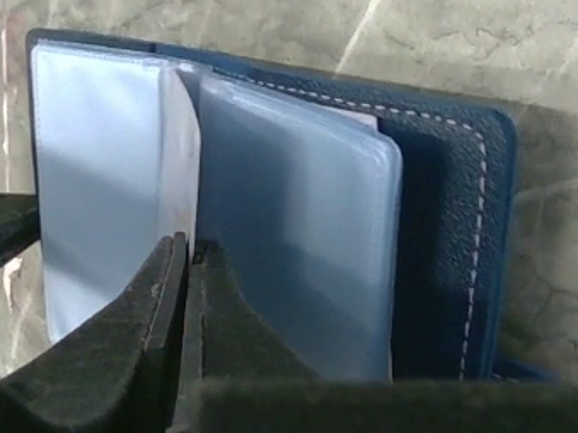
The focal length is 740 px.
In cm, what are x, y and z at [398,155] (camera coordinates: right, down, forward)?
(1.6, -0.9, 11.3)

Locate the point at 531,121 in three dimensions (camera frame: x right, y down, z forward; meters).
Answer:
(0.037, -0.015, 0.117)

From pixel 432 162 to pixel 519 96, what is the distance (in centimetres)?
1.7

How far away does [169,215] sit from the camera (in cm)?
15.4

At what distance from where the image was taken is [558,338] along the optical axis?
0.122 m

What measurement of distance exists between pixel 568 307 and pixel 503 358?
0.60 inches

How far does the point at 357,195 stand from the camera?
0.386ft

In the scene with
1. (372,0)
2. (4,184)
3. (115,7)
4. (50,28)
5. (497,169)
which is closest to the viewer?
(497,169)

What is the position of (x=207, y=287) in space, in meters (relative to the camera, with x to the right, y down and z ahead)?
(-0.013, 0.011, 0.113)

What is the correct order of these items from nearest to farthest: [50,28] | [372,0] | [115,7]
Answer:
[372,0]
[115,7]
[50,28]

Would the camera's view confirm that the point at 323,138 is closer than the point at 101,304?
Yes

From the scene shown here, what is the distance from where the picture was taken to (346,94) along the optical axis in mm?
127

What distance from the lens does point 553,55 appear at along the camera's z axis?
11.3cm

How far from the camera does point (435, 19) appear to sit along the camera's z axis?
0.410 feet

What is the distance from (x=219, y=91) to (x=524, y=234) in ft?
0.190

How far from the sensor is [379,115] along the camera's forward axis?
12.1 centimetres

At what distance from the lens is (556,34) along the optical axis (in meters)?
0.112

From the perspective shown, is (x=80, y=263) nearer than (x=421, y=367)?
No

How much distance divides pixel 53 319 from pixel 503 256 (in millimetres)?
155

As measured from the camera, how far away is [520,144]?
11.9 centimetres

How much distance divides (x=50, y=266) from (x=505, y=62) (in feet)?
0.490

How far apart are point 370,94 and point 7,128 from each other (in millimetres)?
173
